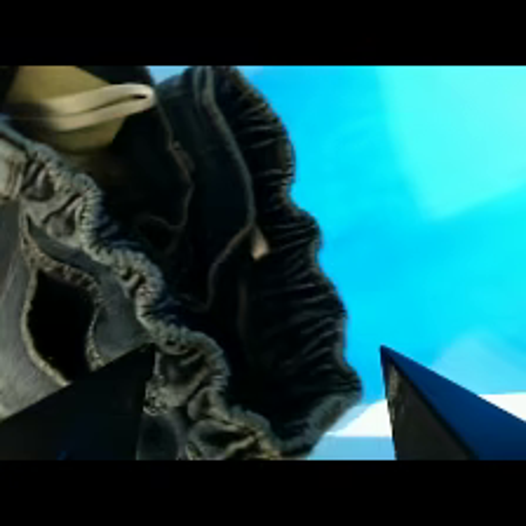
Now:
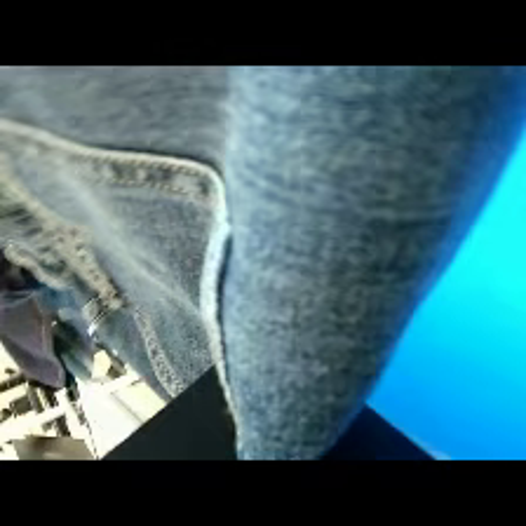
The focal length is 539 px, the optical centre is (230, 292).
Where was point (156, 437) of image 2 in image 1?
on the gripper
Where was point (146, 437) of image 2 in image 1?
on the gripper
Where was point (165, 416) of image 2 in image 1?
on the gripper
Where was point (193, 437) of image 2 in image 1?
on the gripper
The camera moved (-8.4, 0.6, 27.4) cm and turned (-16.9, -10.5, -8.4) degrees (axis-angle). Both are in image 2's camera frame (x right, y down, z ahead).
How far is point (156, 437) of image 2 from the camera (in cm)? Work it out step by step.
Match in image 1: it moves with the camera, so can't triangulate
Depth ≈ 11.4 cm
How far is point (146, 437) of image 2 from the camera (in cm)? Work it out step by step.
Match in image 1: it moves with the camera, so can't triangulate
Depth ≈ 11.5 cm
